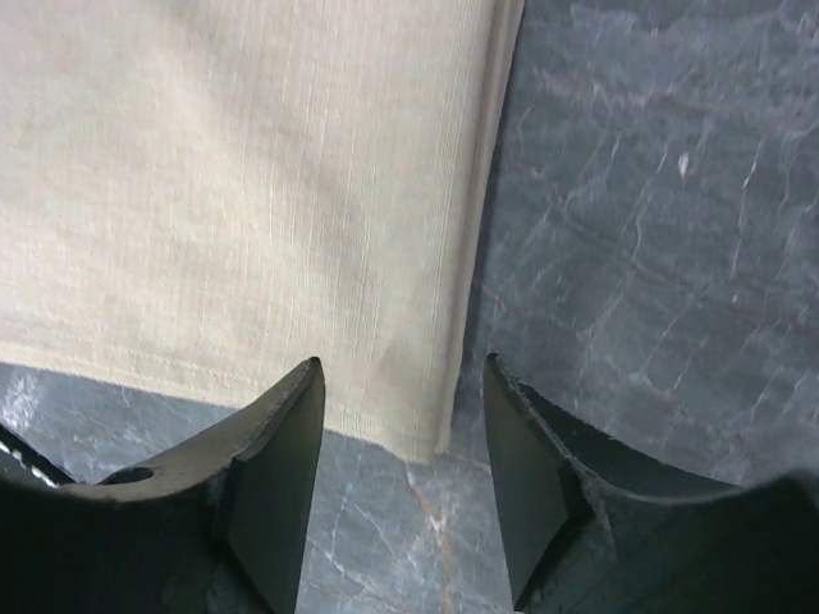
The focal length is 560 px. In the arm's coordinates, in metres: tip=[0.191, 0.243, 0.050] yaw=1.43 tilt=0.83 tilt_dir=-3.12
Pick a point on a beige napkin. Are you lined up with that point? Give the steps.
Beige napkin: at (179, 175)
Spot straight below the gripper: (424, 349)
Error right in the image ≈ -0.089 m
Error up in the image ≈ 0.061 m
Image right, in the arm's axes = (cos(yaw), sin(yaw)) = (cos(1.43), sin(1.43)) = (0.140, 0.990)
Image up, in the arm's axes = (-sin(yaw), cos(yaw)) = (-0.990, 0.140)
Move = error right × image right + error up × image up = -0.089 × (0.140, 0.990) + 0.061 × (-0.990, 0.140) = (-0.073, -0.080) m
New position = tip + move = (0.191, 0.243) + (-0.073, -0.080) = (0.118, 0.163) m
Distance to move = √((-0.073)² + (-0.080)²) = 0.108 m
Lined up (within 0.02 m)? 0.108 ≥ 0.02, so no
